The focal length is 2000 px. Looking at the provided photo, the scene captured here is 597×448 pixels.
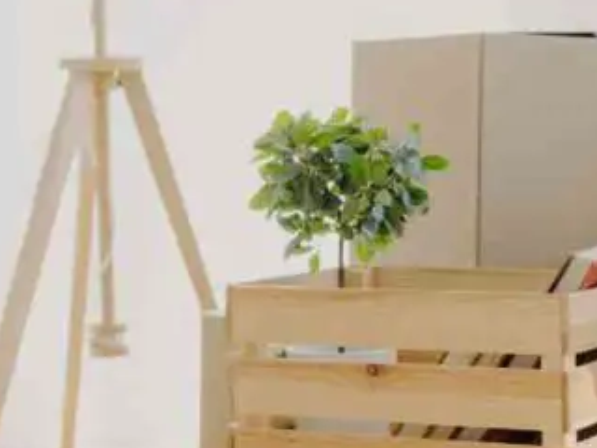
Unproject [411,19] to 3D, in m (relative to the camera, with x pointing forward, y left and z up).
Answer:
(4.56, -0.26, 0.47)

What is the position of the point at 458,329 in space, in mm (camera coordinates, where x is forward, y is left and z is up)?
(2157, -172, -114)

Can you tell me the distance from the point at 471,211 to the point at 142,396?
1844 mm

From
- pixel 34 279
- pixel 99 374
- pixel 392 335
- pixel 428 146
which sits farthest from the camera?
pixel 99 374

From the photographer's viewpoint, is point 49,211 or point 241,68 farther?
point 241,68

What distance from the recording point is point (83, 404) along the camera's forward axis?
13.7ft

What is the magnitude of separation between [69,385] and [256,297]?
1376mm

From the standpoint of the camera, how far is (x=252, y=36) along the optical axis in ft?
14.2

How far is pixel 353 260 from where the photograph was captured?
2716mm

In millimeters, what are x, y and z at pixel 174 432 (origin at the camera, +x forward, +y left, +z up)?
(4200, 255, -431)

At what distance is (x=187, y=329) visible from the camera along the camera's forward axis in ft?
14.0

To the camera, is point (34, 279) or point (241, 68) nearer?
point (34, 279)

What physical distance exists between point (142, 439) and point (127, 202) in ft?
1.60

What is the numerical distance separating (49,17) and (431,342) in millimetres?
2095

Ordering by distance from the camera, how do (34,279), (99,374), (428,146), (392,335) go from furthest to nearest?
(99,374), (34,279), (428,146), (392,335)

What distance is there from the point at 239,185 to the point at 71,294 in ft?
2.10

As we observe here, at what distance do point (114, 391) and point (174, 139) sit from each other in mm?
537

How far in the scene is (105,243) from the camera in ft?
11.7

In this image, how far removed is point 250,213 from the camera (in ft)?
14.3

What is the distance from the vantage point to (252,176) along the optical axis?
4.35 m

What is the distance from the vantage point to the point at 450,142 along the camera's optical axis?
2.53 meters

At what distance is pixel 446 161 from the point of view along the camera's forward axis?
90.9 inches
